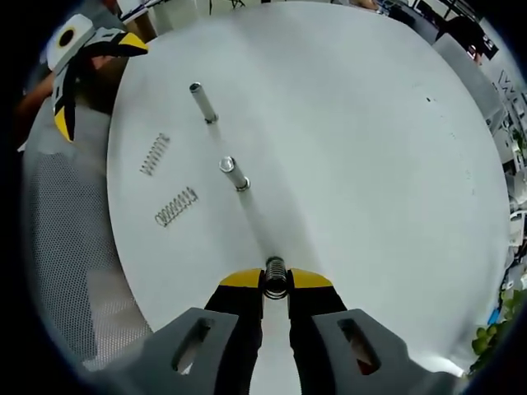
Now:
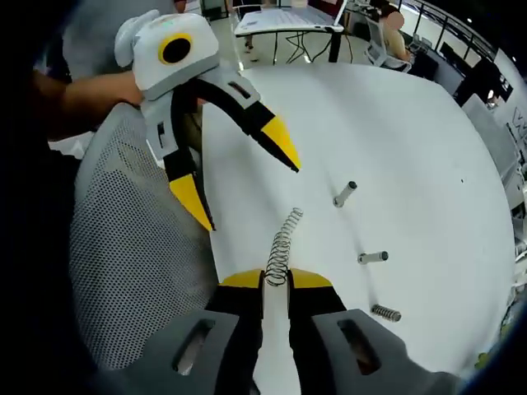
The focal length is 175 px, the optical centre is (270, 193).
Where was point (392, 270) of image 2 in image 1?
[299, 189]
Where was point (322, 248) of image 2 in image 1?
[187, 163]
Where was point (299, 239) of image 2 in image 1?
[165, 157]
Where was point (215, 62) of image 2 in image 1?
moved
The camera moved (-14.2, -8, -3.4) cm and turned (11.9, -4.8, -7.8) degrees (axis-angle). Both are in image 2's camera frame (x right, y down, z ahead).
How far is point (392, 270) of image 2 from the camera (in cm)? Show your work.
Same point in image 1: (299, 189)
Lens distortion: too large to triangulate
Estimated depth ≈ 19.6 cm
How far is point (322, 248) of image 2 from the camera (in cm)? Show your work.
Same point in image 1: (187, 163)
Lens distortion: too large to triangulate
Estimated depth ≈ 21.9 cm
